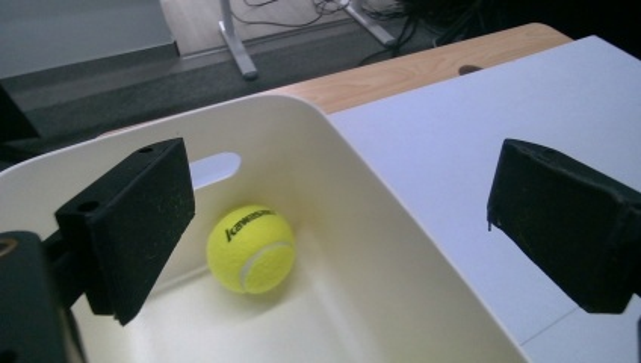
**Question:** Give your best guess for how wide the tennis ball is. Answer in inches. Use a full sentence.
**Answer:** The real width of the tennis ball is roughly 2.5in.

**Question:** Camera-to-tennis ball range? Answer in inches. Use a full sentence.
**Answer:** The distance between the lens and the tennis ball is 9.2in.

